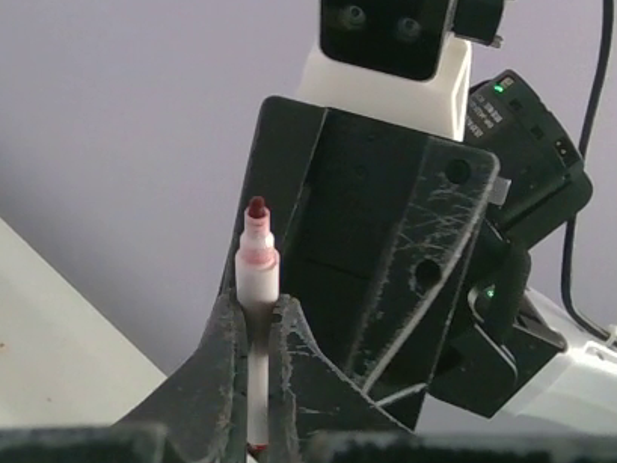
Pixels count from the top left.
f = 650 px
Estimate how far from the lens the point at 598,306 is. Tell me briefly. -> About 75.3cm from the camera.
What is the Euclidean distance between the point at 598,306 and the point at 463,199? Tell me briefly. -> 63.5cm
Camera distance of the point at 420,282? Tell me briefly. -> It's roughly 18.8cm from the lens.
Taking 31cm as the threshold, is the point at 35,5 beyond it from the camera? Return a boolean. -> true
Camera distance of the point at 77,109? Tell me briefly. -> The point at 77,109 sits about 74.3cm away.
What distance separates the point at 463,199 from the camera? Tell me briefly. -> 19.2cm.
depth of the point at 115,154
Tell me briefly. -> The camera is 75.5cm from the point at 115,154.
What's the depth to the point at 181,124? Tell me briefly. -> Approximately 73.8cm.
